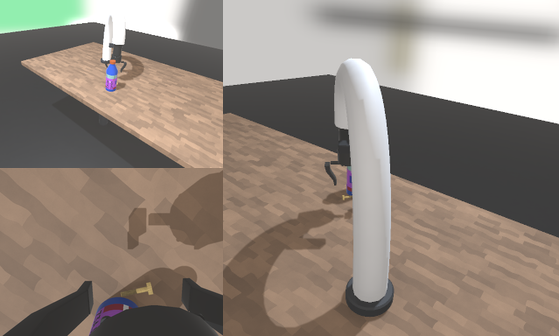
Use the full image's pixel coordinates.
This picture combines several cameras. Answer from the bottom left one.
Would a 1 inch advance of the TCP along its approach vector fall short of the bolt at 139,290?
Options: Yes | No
Yes
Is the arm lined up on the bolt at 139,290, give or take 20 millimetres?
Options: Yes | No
No
